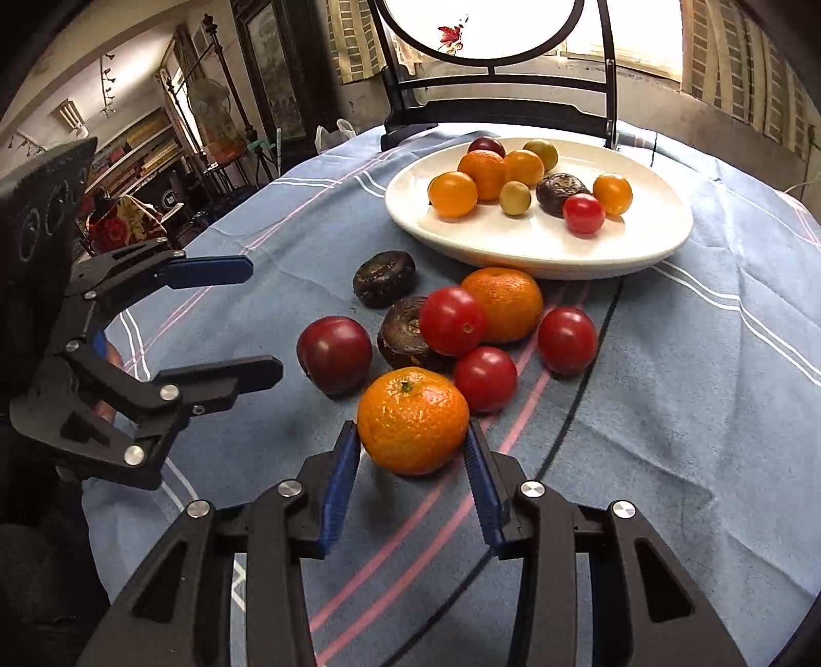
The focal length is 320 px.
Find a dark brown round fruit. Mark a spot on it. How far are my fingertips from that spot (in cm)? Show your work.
Where the fingertips would meet: at (415, 436), depth: about 12.9 cm
Dark brown round fruit: at (386, 276), depth: about 18.7 cm
Forward = object depth - fingertip depth = 18.7 - 12.9 = 5.8 cm
Right of the fingertips: about -1.7 cm
Down from the fingertips: about -8.0 cm
Distance = sqrt(forward^2 + right^2 + down^2) = sqrt(5.8^2 + (-1.7)^2 + (-8.0)^2) = 10.0 cm
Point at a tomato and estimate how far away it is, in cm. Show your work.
Position in the image: (451, 318)
Edge pixels: (434, 292), (469, 350)
Span in pixels = sqrt((469 - 434)^2 + (350 - 292)^2) = 68 px
Physical span: about 2.9 cm
Depth = focal length * physical span / span in pixels = 320 * 2.9 / 68 = 13.6 cm
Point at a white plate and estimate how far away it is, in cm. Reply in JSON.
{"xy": [534, 241], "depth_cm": 19.8}
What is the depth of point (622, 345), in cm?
13.8
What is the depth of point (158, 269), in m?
0.129
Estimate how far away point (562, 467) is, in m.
0.116
